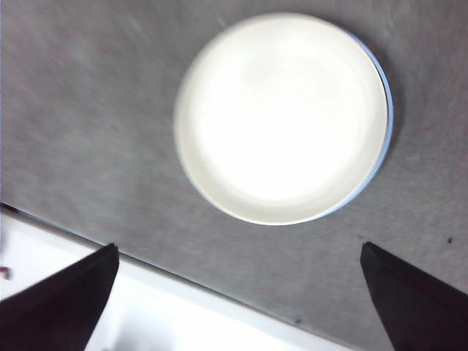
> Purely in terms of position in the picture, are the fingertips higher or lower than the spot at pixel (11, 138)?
lower
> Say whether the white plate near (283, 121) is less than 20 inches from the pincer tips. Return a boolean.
true
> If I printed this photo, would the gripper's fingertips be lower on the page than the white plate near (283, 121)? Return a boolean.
true
